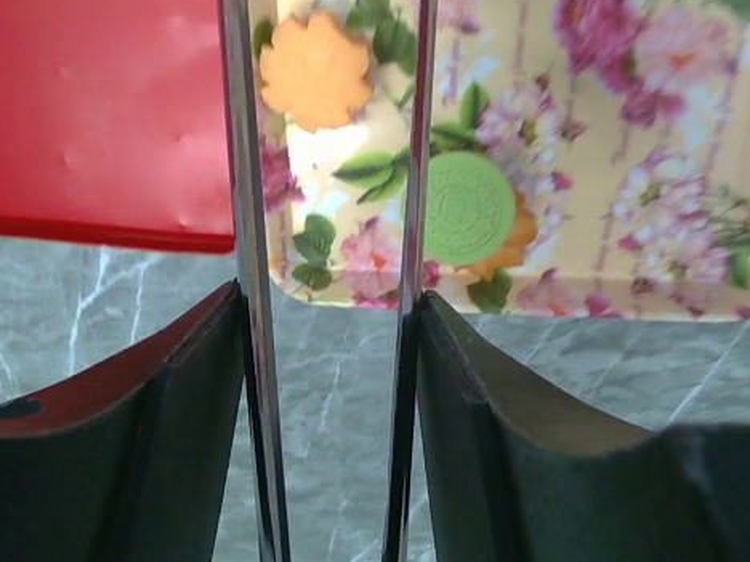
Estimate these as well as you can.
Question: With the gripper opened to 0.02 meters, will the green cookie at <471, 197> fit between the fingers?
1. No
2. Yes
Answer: 1.

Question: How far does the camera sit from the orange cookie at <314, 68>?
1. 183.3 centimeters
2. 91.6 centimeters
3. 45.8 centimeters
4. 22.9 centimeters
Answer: 4.

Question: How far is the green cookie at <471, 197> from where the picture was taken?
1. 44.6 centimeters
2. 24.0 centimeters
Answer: 2.

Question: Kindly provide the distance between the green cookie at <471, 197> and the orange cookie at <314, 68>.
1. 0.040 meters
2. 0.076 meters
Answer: 2.

